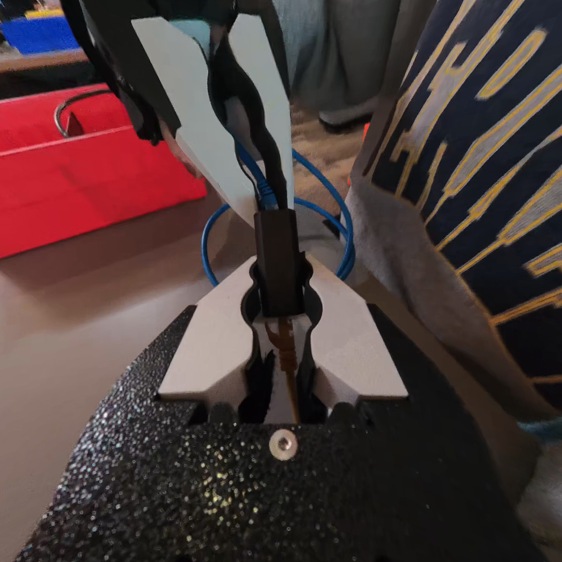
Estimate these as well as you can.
[request] Using depth, how far is the spot at pixel [78, 380] from the spot at pixel [272, 20]?
(A) 129 cm (B) 28 cm (C) 60 cm
[reply] B
[request] Depth reading at the spot at pixel [170, 300]?
(A) 35 cm (B) 75 cm (C) 23 cm (D) 51 cm
[reply] C
[request] Which object, the spot at pixel [115, 361] or the spot at pixel [552, 516], has more distance to the camera?
(A) the spot at pixel [115, 361] (B) the spot at pixel [552, 516]
[reply] A
